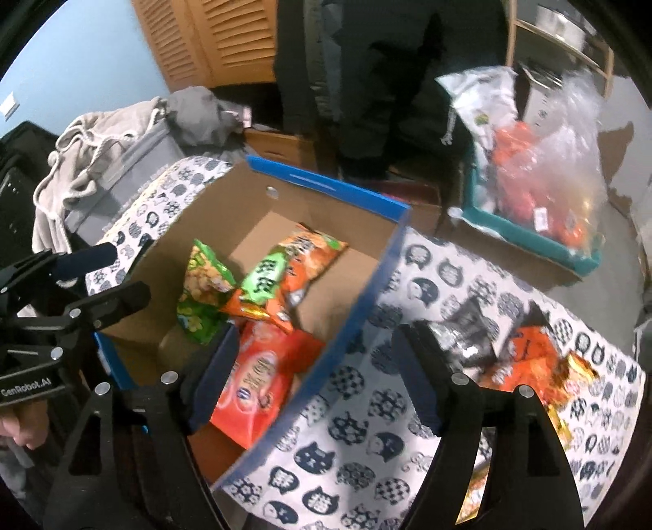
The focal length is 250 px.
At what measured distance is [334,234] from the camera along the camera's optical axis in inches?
13.18

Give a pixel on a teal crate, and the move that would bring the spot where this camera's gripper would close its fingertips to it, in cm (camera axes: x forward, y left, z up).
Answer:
[530,241], offset (20.0, -38.7, 7.7)

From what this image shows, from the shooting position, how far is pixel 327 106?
48.9cm

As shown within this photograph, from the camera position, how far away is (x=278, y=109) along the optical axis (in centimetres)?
85.4

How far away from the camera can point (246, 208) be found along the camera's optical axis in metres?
0.354

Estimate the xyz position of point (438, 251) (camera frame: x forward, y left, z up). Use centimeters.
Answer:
(29.8, -15.9, 1.5)

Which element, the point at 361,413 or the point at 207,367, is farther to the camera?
the point at 361,413

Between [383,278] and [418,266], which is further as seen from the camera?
[418,266]

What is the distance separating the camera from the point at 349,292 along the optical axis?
1.002 feet

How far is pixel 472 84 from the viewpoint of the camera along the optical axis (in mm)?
306

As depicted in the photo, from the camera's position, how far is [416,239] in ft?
1.027

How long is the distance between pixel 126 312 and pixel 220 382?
0.071 meters

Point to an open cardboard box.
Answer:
[359, 310]

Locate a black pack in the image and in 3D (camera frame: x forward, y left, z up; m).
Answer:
(465, 326), at (0.209, -0.146, -0.062)

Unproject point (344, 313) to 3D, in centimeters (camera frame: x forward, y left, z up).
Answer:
(29.3, -3.4, -5.9)

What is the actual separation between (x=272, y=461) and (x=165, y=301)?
0.783 ft

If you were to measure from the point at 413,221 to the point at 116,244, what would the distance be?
748 mm

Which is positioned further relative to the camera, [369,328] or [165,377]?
[369,328]

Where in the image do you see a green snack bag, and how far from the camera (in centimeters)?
(202, 290), 25.5 centimeters

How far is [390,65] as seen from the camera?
1.069 feet

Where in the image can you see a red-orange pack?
[261, 379]

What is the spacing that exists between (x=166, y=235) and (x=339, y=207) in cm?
20.7

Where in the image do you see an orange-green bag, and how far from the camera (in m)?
(285, 273), 0.274 m
